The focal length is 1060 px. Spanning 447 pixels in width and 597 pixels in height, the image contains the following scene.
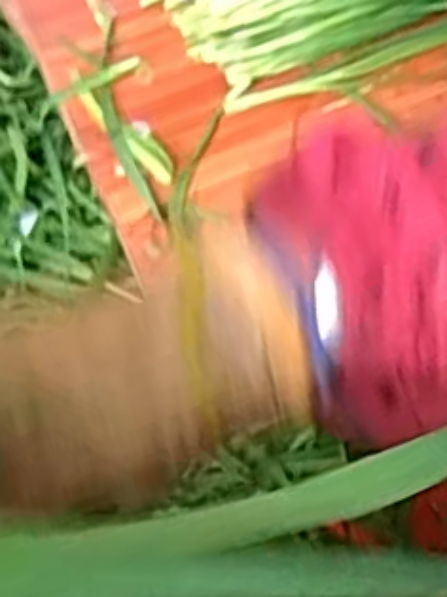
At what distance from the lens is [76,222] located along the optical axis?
0.894 m

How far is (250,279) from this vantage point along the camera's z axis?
277 mm

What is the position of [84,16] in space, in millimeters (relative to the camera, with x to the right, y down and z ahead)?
(-99, -198, 730)

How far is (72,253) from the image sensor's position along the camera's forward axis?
897 mm

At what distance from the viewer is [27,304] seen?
91.1 centimetres

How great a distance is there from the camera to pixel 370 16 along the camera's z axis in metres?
0.659

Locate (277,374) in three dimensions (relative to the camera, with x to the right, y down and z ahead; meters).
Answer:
(0.014, 0.019, 0.273)

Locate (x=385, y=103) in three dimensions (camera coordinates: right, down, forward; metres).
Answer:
(0.103, -0.123, 0.657)

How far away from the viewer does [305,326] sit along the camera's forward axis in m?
0.274

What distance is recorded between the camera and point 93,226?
896 mm

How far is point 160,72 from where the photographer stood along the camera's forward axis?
67.3 centimetres

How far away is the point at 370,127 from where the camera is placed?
654mm
